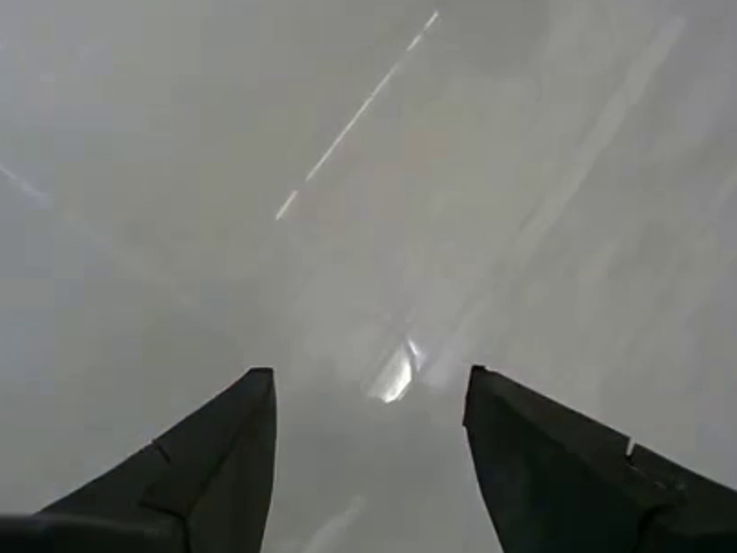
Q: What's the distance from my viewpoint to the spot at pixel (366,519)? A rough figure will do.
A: Around 22 cm
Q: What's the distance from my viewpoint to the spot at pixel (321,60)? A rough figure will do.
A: Around 25 cm
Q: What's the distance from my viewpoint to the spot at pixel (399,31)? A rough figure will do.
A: Around 26 cm
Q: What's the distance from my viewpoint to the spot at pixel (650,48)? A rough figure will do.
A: Around 27 cm
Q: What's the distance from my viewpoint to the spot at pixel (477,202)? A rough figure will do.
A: Around 25 cm
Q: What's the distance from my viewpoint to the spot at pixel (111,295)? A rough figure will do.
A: Around 22 cm
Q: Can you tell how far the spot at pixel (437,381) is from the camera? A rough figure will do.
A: Around 23 cm
